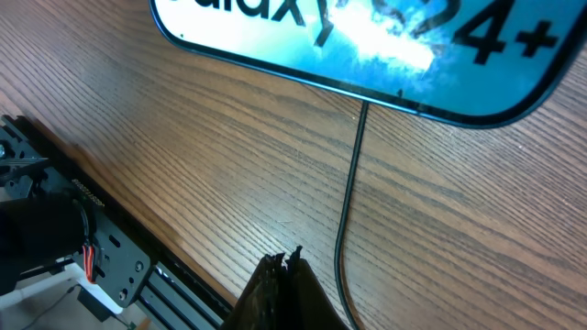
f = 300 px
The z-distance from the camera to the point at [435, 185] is 21.4 centimetres.
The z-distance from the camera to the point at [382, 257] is 23.1 centimetres.
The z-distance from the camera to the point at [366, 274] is 23.6 centimetres.
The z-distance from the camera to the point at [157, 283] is 28.5 centimetres.
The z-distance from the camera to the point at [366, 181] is 22.9 centimetres.
